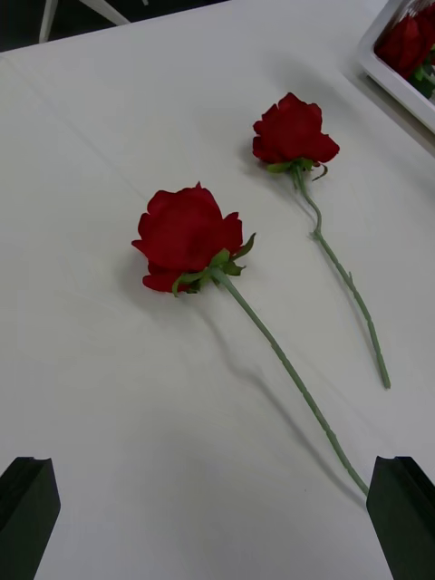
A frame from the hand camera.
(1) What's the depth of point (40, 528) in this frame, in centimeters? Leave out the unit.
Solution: 9.3
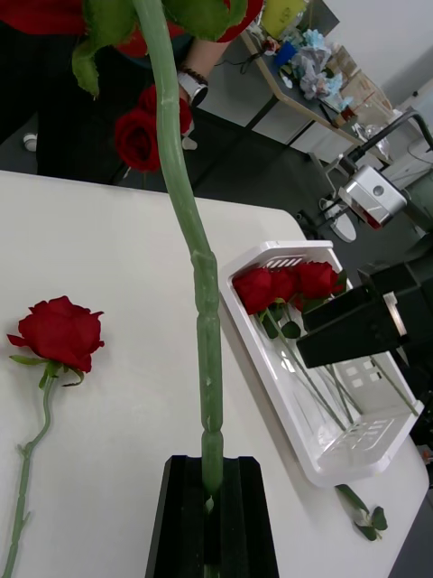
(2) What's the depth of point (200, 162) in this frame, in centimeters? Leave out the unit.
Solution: 230.6
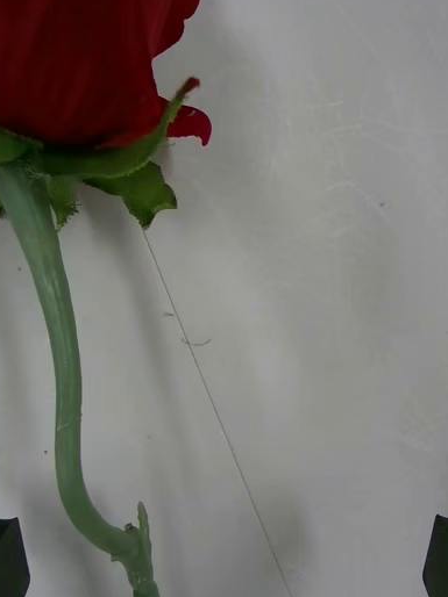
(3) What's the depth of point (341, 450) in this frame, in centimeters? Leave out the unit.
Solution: 14.4
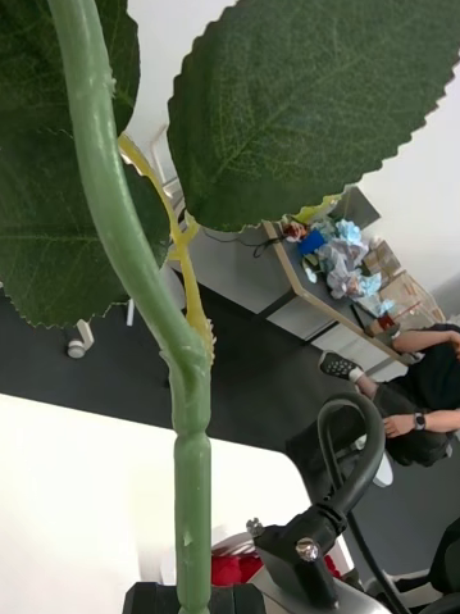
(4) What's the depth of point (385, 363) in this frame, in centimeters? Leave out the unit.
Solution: 399.1
